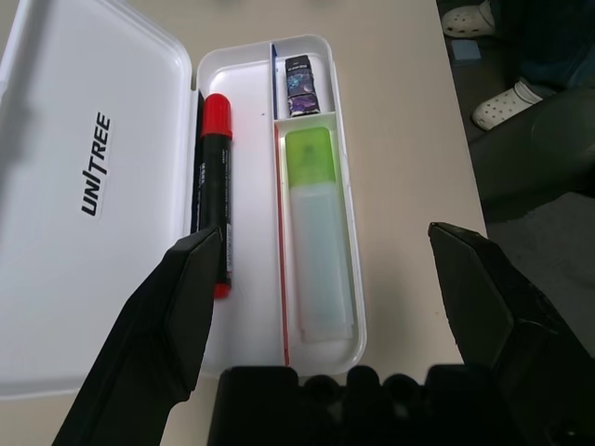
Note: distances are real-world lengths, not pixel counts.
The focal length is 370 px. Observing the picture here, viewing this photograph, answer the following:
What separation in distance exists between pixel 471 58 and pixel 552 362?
3.812ft

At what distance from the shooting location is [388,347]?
0.174 m

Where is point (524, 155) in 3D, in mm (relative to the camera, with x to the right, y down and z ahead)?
(213, -64, 341)

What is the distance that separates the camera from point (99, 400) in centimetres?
6.5

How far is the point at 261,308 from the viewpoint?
0.613ft

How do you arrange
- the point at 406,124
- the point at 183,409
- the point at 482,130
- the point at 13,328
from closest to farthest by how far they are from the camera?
the point at 13,328 → the point at 183,409 → the point at 406,124 → the point at 482,130

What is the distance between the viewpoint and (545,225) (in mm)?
882

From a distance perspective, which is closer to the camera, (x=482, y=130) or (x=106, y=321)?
(x=106, y=321)

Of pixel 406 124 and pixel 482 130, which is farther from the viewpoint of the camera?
pixel 482 130

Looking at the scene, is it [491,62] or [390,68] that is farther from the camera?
[491,62]

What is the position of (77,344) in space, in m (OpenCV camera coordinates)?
(-0.084, 0.046, 0.141)

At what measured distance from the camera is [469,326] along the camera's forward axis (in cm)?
9.5

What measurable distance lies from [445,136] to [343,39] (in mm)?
99

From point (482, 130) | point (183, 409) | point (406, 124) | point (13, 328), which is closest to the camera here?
point (13, 328)

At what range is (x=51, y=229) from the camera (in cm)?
14.3

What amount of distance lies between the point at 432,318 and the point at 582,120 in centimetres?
26.3

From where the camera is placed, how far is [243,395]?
6.2 centimetres

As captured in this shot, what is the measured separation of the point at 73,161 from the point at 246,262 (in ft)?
0.303

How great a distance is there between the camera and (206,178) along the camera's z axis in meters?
0.200

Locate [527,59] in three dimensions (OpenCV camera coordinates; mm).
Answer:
(552, -396, 873)

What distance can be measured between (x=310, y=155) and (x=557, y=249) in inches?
34.97

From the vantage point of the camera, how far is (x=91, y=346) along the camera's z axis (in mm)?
145

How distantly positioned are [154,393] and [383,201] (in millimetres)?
153
